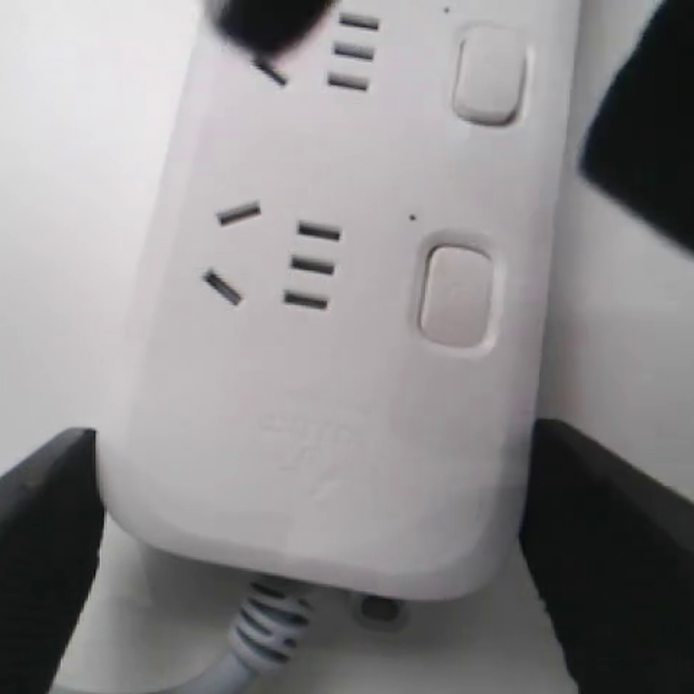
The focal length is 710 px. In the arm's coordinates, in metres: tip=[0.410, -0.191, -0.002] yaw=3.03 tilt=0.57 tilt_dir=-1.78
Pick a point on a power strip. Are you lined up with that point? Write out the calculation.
Power strip: at (323, 412)
Going straight down, the gripper lands at: (315, 504)
Error right in the picture ≈ 0.000 m
Error up in the picture ≈ 0.014 m
Picture right, in the arm's axes = (cos(yaw), sin(yaw)) = (cos(3.03), sin(3.03)) = (-0.994, 0.111)
Picture up, in the arm's axes = (-sin(yaw), cos(yaw)) = (-0.111, -0.994)
Move = error right × picture right + error up × picture up = 0.000 × (-0.994, 0.111) + 0.014 × (-0.111, -0.994) = (-0.002, -0.014) m
New position = tip + move = (0.410, -0.191) + (-0.002, -0.014) = (0.408, -0.205) m
Distance to move = √((-0.002)² + (-0.014)²) = 0.014 m
Lined up (within 0.02 m)? 0.014 < 0.02, so yes
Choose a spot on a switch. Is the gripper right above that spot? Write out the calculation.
Switch: at (492, 58)
Going straight down, the gripper lands at: (315, 504)
Error right in the picture ≈ 0.030 m
Error up in the picture ≈ 0.076 m
Picture right, in the arm's axes = (cos(yaw), sin(yaw)) = (cos(3.03), sin(3.03)) = (-0.994, 0.111)
Picture up, in the arm's axes = (-sin(yaw), cos(yaw)) = (-0.111, -0.994)
Move = error right × picture right + error up × picture up = 0.030 × (-0.994, 0.111) + 0.076 × (-0.111, -0.994) = (-0.038, -0.072) m
New position = tip + move = (0.410, -0.191) + (-0.038, -0.072) = (0.372, -0.263) m
Distance to move = √((-0.038)² + (-0.072)²) = 0.081 m
Lined up (within 0.02 m)? 0.081 ≥ 0.02, so no
